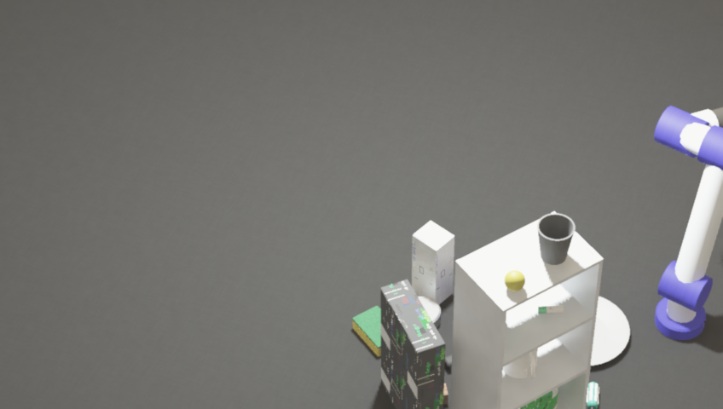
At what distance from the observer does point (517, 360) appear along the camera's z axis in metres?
3.777

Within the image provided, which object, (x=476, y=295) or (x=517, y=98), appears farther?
(x=517, y=98)

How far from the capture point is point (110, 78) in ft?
15.475

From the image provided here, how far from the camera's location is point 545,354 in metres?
3.858

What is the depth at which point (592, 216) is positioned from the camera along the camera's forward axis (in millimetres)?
4365

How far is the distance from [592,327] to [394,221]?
0.753 meters

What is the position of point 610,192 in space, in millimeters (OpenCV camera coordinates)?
(577, -29, 4421)

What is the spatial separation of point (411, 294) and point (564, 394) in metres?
0.419

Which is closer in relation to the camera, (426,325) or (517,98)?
(426,325)

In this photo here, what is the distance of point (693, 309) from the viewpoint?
402.6 cm

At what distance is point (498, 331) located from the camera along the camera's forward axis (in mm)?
3571

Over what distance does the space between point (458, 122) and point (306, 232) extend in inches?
20.12

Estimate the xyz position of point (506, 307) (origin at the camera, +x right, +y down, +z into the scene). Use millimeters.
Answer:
(269, 190, 3523)

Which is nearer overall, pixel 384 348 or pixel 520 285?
pixel 520 285

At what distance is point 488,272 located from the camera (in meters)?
3.585

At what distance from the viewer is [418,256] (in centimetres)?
410.5

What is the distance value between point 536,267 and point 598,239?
0.753m
